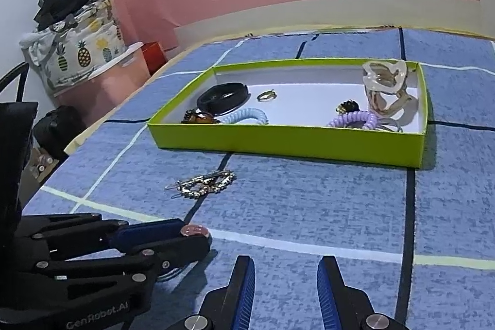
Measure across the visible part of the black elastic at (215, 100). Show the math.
Physical size ≈ 6.3 cm
Opposite edges: (197, 105), (248, 91)
Size in the image = √((248 − 197)² + (105 − 91)²) = 53 px
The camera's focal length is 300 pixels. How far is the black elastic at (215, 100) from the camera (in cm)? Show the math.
Distance from the camera = focal length × physical size / size in the image = 300 × 6.3 / 53 = 35.7 cm
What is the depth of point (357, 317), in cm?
8.2
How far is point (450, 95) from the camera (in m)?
0.292
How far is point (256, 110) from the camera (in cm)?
31.1
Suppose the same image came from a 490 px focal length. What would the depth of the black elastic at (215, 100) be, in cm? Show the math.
Distance from the camera = focal length × physical size / size in the image = 490 × 6.3 / 53 = 58.2 cm
